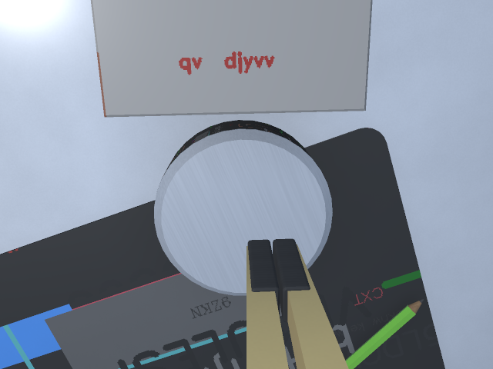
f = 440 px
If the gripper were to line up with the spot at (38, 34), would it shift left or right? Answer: left
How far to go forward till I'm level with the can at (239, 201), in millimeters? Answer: about 55 mm
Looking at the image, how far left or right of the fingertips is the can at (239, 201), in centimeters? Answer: left 1.0 cm
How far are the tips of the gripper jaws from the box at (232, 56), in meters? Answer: about 0.067 m
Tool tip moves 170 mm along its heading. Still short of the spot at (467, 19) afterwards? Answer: no
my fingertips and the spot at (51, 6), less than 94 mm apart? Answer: no
